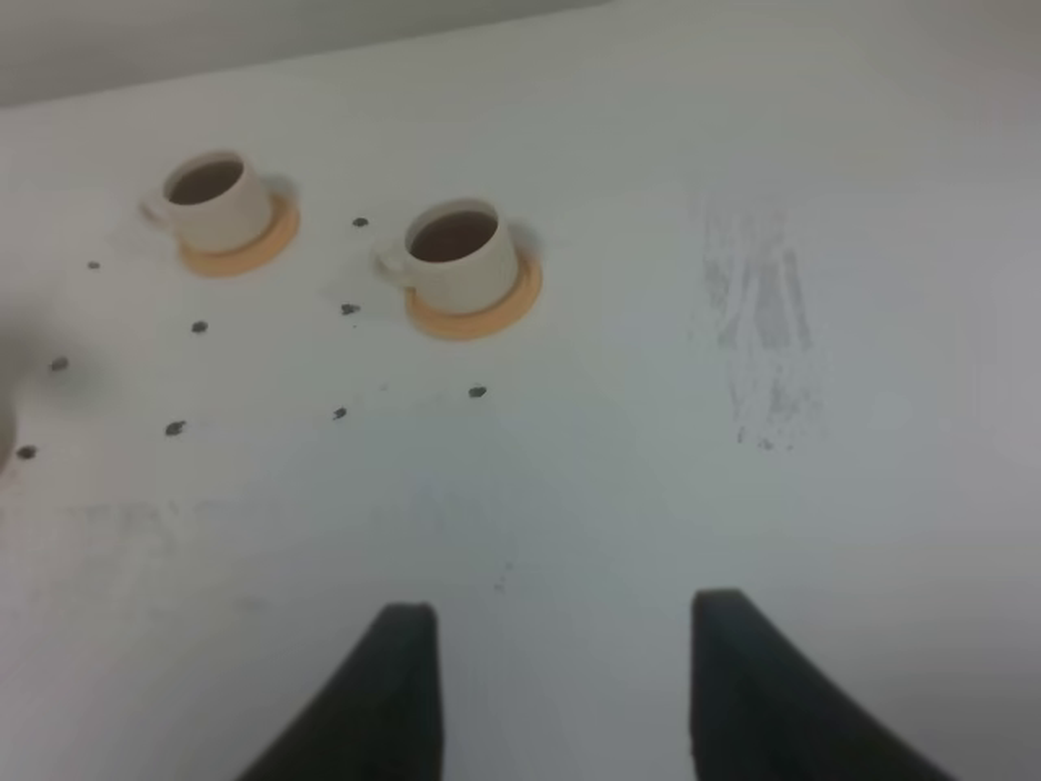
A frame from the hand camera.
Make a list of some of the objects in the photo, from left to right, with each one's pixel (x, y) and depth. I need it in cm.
white coffee cup: [215, 202]; 55.0 cm
round wooden coaster: [285, 220]; 59.2 cm
white coffee cup: [459, 256]; 51.0 cm
round wooden coaster: [527, 288]; 51.1 cm

